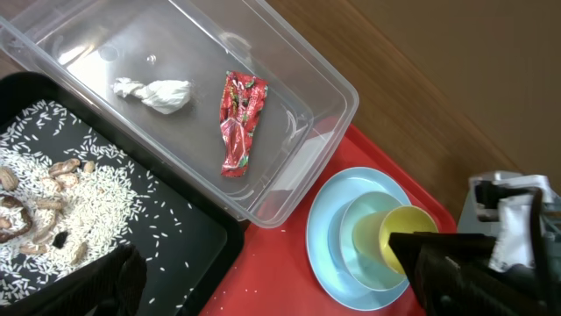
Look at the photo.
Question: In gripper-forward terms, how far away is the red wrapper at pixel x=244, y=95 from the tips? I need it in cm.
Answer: 28.8 centimetres.

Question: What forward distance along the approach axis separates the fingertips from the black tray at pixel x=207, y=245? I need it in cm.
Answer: 17.3 centimetres.

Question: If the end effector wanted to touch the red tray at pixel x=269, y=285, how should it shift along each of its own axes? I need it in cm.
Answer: Left 1.3 centimetres, then down 21.1 centimetres, then forward 16.5 centimetres.

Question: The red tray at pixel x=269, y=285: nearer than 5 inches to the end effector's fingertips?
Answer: No.

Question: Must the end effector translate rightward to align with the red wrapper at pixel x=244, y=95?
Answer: No.

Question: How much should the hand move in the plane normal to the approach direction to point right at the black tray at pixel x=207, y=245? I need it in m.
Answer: Left 0.082 metres, then down 0.155 metres.

